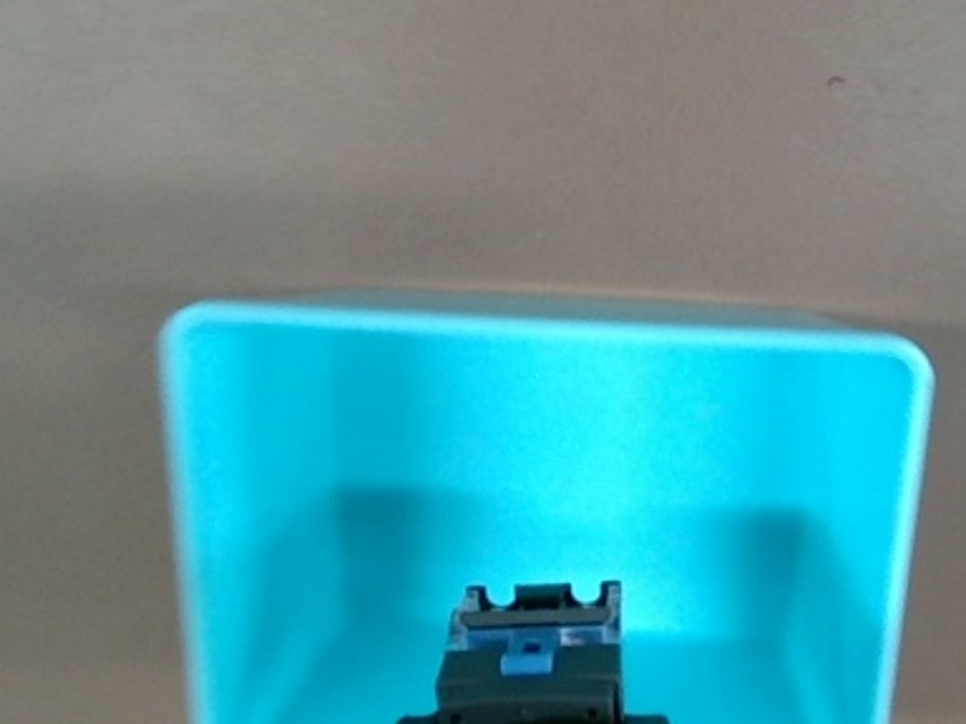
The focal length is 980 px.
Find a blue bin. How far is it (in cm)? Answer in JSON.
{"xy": [381, 453], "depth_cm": 25.9}
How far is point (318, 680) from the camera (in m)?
0.245
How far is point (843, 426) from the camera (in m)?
0.234
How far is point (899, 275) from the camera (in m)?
0.241
